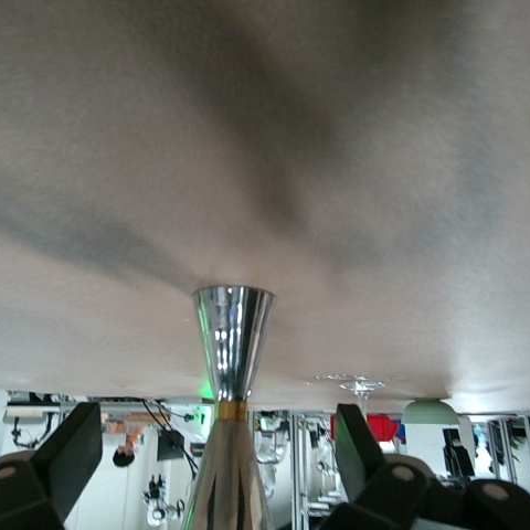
Need the left-right offset of the shiny metal cone-shaped jigger located at (228, 501) wrt the fingertips. In m, please. Just the number. Positive means right.
0.004
Depth estimate for the shiny metal cone-shaped jigger located at (228, 501), please. In m, please. Just the number.
0.159
